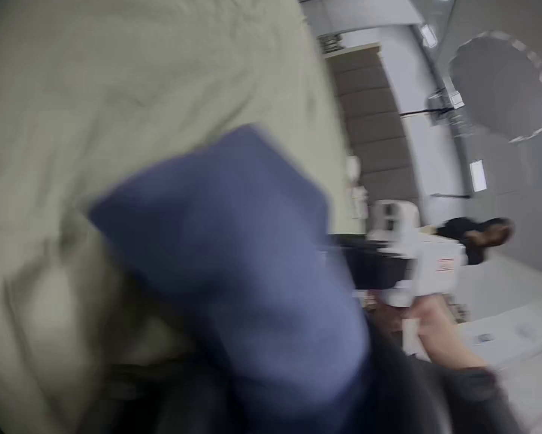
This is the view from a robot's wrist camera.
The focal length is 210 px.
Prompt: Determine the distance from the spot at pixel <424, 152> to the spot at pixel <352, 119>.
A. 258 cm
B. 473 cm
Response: B. 473 cm

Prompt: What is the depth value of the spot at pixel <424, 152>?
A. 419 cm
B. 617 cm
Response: A. 419 cm

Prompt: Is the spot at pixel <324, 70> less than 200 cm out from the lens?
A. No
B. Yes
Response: B. Yes

